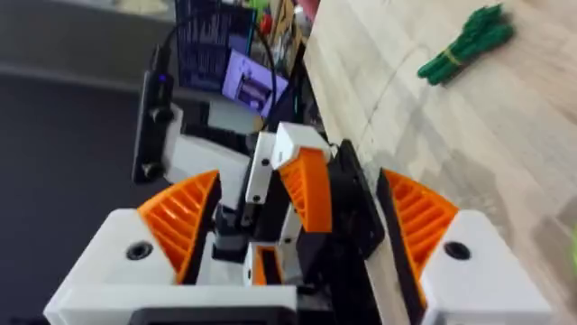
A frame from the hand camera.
Estimate how far from the lens the spot at (x=31, y=44) is. Roughly is fine. Spell it out.
two hundred sixty-five centimetres
Depth comparison between the spot at (x=428, y=72) and the spot at (x=473, y=297): which is farther?
the spot at (x=428, y=72)
Tell me the distance from the viewpoint to the spot at (x=287, y=49). Roughly is fine. Spell it out.
one hundred forty-eight centimetres
Which has the lower depth value, the spot at (x=399, y=72) or the spot at (x=221, y=52)?
the spot at (x=399, y=72)
camera to the spot at (x=88, y=214) distance pls
Roughly is fine. Spell it out.
two hundred twenty-two centimetres
For the log: distance between the spot at (x=88, y=214) and the spot at (x=287, y=49)? Roughly is fine. Spell it out.
one hundred seventy-seven centimetres
